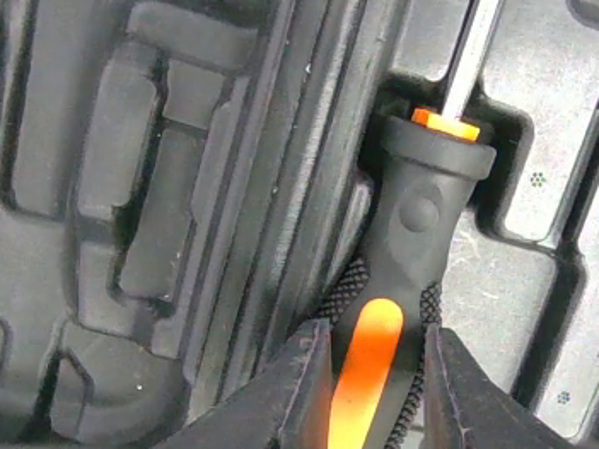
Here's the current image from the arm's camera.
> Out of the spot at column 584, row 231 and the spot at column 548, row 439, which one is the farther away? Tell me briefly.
The spot at column 584, row 231, it's more distant.
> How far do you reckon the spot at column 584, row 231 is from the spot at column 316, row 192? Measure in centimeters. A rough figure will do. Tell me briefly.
The distance is about 7 cm.
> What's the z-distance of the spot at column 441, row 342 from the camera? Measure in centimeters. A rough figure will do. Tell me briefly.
The depth is 13 cm.
